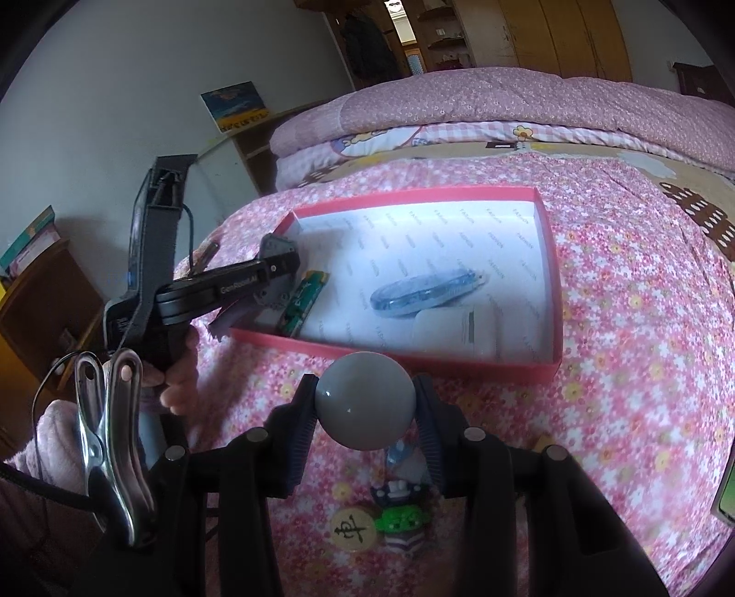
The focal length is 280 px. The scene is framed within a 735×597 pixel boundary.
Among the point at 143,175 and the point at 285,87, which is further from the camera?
the point at 285,87

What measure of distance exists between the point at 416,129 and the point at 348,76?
2.979m

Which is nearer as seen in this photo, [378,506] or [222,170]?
[378,506]

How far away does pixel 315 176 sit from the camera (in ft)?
2.333

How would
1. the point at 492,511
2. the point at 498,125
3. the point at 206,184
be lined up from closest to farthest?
1. the point at 492,511
2. the point at 498,125
3. the point at 206,184

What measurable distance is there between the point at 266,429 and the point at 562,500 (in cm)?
8.7

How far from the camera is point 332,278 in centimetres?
26.9

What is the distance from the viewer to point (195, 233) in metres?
1.366

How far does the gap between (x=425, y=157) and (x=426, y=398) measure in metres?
0.618

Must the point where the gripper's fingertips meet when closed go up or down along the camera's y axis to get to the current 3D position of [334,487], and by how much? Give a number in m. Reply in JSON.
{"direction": "down", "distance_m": 0.076}

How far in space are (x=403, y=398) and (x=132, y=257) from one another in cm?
17.2

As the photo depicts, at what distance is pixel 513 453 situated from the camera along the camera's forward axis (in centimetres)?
6.9

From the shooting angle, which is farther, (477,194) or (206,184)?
(206,184)

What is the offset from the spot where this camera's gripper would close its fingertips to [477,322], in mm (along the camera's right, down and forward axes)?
(66, -28, 36)

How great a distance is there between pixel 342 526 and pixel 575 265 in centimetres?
25.3

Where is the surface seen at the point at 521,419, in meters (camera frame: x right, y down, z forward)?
(0.091, 0.065, 0.140)

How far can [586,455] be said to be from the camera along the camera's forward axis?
0.109m

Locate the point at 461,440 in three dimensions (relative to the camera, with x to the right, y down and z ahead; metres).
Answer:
(0.027, 0.038, 0.073)

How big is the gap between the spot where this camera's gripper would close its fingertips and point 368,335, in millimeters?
87

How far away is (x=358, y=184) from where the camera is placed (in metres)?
0.444

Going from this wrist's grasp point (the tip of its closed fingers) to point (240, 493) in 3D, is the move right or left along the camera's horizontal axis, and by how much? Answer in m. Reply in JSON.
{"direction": "left", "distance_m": 0.031}

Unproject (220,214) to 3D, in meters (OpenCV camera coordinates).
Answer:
(-0.897, -0.576, 1.490)

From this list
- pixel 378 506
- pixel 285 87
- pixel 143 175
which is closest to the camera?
pixel 378 506

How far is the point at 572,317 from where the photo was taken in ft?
0.537

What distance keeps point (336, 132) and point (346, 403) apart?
81.1 cm

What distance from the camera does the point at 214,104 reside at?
125.9 centimetres

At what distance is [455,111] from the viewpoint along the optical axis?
544mm
